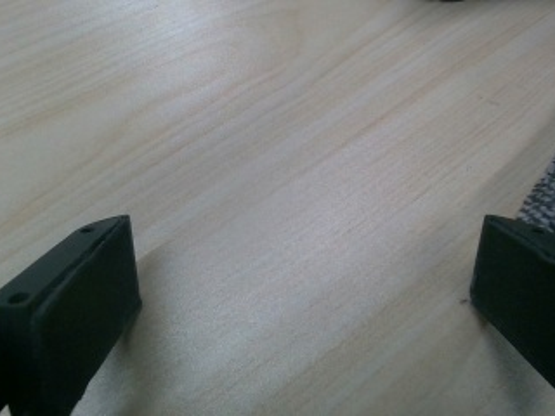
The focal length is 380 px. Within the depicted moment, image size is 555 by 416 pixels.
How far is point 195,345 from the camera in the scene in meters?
0.095

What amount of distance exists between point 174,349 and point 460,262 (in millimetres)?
81

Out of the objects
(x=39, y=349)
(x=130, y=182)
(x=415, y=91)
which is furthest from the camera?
(x=415, y=91)

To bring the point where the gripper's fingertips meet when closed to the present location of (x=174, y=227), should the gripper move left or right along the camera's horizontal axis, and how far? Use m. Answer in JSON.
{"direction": "left", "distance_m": 0.036}

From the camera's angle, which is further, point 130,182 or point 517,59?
point 517,59

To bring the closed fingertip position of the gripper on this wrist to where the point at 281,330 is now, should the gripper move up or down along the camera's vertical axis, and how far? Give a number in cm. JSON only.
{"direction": "down", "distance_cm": 2.4}

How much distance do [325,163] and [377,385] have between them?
0.214 ft

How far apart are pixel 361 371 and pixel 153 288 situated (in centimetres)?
5.8

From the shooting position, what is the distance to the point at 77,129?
0.125 m

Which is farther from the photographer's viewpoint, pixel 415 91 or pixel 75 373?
pixel 415 91

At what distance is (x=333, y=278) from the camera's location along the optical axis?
104mm

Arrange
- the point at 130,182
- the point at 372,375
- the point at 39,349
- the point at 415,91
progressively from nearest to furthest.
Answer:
the point at 39,349, the point at 372,375, the point at 130,182, the point at 415,91

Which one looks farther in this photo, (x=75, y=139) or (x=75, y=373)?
(x=75, y=139)

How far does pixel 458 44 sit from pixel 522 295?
0.114 meters

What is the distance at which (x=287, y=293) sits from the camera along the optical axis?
102 mm

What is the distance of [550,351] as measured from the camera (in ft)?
0.225

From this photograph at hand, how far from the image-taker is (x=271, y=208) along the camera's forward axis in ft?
0.372

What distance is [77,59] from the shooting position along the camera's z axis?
140 millimetres

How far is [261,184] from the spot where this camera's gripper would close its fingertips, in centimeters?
1.9

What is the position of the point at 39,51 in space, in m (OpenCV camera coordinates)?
(-0.092, -0.061, 0.142)

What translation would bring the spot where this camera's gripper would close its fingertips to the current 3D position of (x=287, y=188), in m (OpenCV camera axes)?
(-0.003, -0.014, 0.003)

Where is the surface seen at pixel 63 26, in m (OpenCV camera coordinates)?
(-0.087, -0.073, 0.149)

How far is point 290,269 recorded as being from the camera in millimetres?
105

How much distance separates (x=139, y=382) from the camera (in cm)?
9.0

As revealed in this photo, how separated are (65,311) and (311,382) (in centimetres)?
5.9

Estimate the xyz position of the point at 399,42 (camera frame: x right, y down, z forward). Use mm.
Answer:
(48, -65, 149)

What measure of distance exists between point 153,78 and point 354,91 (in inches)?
2.90
